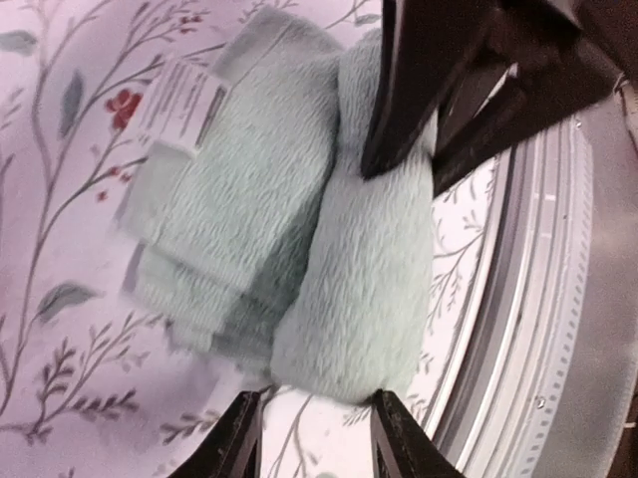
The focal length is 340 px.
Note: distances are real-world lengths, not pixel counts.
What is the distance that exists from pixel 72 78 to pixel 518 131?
0.494ft

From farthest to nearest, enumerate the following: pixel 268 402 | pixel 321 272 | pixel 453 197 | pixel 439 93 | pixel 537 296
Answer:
1. pixel 537 296
2. pixel 453 197
3. pixel 268 402
4. pixel 321 272
5. pixel 439 93

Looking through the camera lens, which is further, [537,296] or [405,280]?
[537,296]

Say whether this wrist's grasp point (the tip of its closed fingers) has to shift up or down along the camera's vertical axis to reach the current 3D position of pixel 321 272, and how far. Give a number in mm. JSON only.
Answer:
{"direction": "up", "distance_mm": 41}

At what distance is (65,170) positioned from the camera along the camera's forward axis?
95 millimetres

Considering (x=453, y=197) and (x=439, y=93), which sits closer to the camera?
(x=439, y=93)

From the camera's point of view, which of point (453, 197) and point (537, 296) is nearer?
point (453, 197)

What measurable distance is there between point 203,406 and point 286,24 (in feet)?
0.531

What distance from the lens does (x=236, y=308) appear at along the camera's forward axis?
111 millimetres

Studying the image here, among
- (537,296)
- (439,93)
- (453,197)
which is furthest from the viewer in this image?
(537,296)

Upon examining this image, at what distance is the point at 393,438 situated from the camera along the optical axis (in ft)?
0.229

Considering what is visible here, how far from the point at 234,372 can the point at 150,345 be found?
0.107 feet

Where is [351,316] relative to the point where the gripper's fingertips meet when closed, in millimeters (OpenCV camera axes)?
(9, -30, -7)

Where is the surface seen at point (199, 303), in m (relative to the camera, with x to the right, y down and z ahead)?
(-0.039, 0.023, 0.109)

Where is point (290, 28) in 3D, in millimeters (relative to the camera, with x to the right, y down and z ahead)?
(-11, -92, 132)

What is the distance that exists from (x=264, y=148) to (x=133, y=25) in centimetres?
8.1

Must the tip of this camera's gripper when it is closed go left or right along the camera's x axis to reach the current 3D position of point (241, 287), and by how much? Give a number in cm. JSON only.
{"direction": "left", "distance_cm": 2.5}

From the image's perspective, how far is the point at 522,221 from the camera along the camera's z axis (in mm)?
211

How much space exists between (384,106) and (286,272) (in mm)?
62

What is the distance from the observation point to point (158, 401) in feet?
0.335

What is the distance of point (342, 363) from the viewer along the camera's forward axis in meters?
0.084

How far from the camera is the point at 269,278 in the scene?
112mm

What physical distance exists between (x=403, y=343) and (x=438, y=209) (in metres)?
0.094

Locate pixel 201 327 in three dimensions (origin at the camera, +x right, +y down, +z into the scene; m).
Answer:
(-0.040, 0.032, 0.110)

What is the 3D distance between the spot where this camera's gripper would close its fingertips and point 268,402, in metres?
0.035

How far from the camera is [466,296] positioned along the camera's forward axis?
6.73 inches

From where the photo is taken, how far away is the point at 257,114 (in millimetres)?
115
